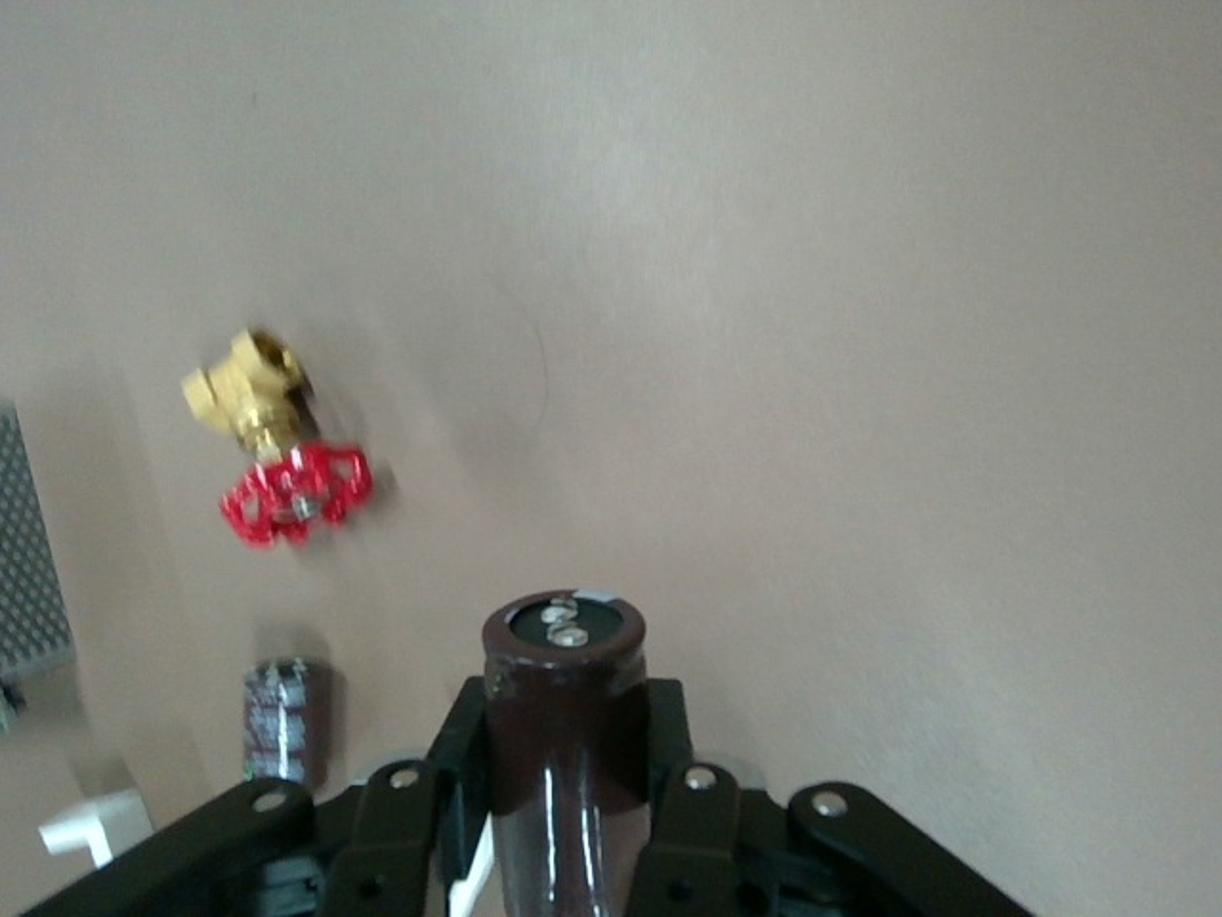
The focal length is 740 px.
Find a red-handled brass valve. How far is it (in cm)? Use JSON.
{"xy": [298, 486], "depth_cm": 24.3}
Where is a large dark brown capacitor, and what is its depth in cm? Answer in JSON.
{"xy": [566, 688], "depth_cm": 12.8}
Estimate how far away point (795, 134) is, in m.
0.254
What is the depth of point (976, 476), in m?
0.256
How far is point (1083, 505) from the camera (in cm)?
25.2
